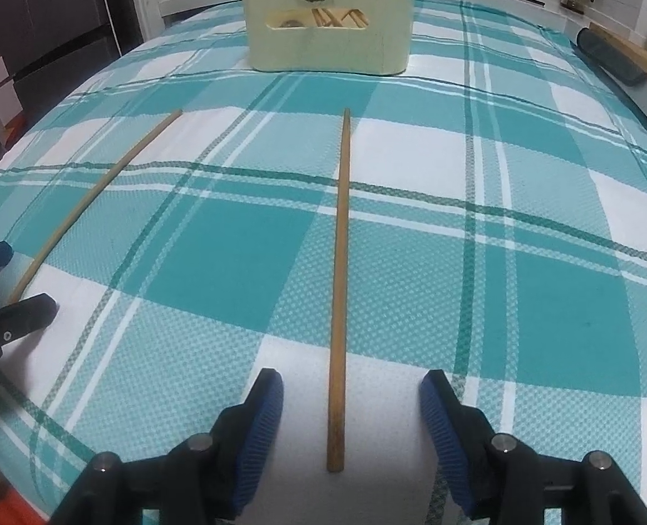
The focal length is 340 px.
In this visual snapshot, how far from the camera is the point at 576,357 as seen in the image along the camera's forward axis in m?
0.110

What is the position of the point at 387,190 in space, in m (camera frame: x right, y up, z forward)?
(0.033, 0.038, 0.175)

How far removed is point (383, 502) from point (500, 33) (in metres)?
0.610

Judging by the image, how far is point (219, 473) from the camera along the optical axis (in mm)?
68

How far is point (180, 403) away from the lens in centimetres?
11.3

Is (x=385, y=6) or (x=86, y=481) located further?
(x=385, y=6)

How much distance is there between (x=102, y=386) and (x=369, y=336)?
0.116 metres

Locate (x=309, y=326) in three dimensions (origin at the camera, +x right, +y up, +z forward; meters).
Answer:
(-0.005, -0.025, 0.130)

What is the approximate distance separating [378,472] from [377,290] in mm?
72

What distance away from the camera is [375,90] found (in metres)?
0.250

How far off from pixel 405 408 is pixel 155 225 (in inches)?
6.05

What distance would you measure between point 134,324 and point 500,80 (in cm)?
35.5

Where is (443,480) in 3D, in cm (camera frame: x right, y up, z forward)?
(3.8, -7.1, 9.1)

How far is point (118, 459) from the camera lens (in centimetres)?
6.6

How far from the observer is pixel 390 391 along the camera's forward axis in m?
0.112

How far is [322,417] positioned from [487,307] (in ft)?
0.261

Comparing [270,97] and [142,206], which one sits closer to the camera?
[142,206]

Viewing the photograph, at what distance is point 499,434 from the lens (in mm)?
71

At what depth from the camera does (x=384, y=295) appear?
0.137 meters

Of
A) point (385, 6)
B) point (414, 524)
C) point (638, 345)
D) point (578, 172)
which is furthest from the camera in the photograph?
point (385, 6)

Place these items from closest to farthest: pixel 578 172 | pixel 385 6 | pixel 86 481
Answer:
1. pixel 86 481
2. pixel 578 172
3. pixel 385 6

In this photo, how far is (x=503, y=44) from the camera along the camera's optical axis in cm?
36.1

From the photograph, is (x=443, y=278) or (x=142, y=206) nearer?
(x=443, y=278)
